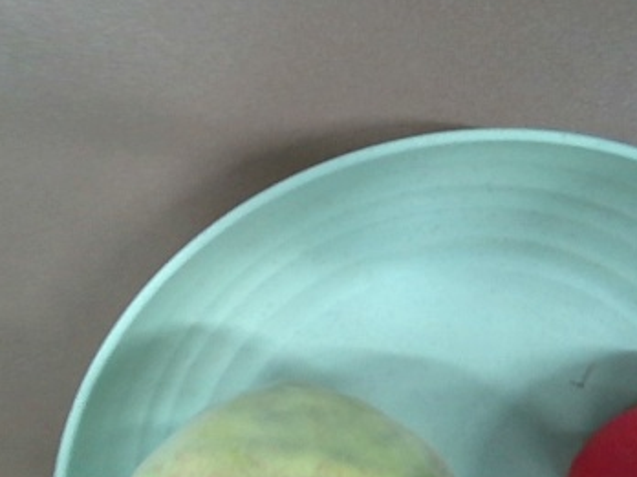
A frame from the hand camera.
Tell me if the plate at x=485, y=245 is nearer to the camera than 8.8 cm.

No.

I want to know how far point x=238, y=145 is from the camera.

18.8 cm.

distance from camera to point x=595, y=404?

19.7 cm.

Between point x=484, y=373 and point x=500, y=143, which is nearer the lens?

Point x=500, y=143.

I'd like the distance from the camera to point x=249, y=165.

18.9 cm.

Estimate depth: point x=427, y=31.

18.3 cm.

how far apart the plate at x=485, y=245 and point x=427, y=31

5.7 cm.

